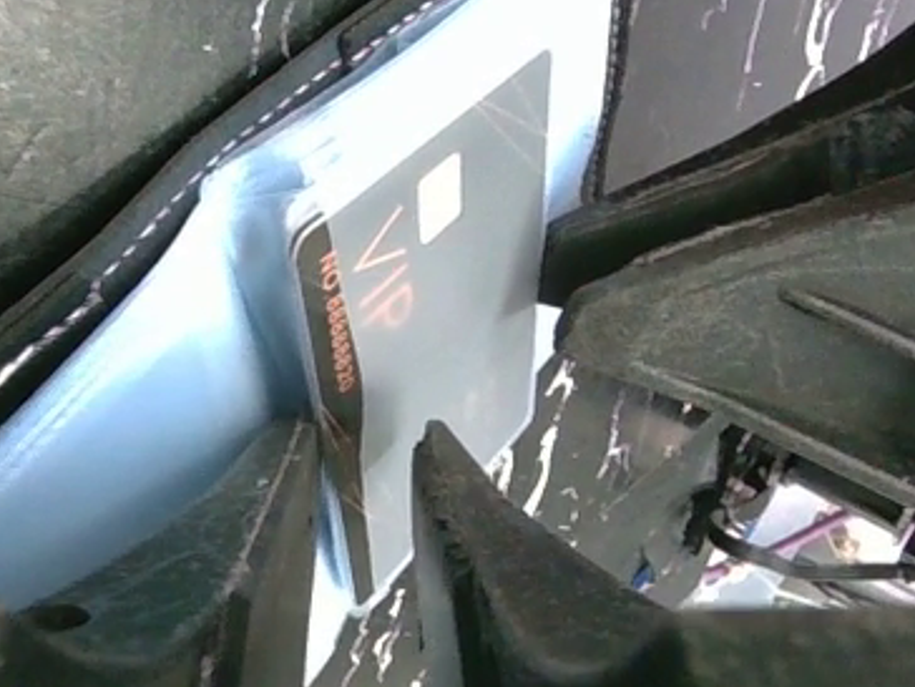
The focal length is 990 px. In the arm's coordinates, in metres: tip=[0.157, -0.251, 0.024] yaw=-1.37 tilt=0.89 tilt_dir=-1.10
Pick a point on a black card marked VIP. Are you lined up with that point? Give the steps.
Black card marked VIP: pixel (456, 270)
Spot straight below the gripper: (362, 439)
Gap right in the image ≈ 0.020 m
Gap up in the image ≈ 0.022 m
Image right, in the arm's axes = (cos(yaw), sin(yaw)) = (cos(-1.37), sin(-1.37)) = (0.199, -0.980)
Image up, in the arm's axes = (-sin(yaw), cos(yaw)) = (0.980, 0.199)
Move = gap right * image right + gap up * image up = 0.020 * (0.199, -0.980) + 0.022 * (0.980, 0.199) = (0.026, -0.015) m
New position = tip + move = (0.157, -0.251) + (0.026, -0.015) = (0.183, -0.266) m
Distance to move = sqrt(0.026^2 + (-0.015)^2) = 0.030 m
Lined up (within 0.02 m)? 0.030 >= 0.02, so no
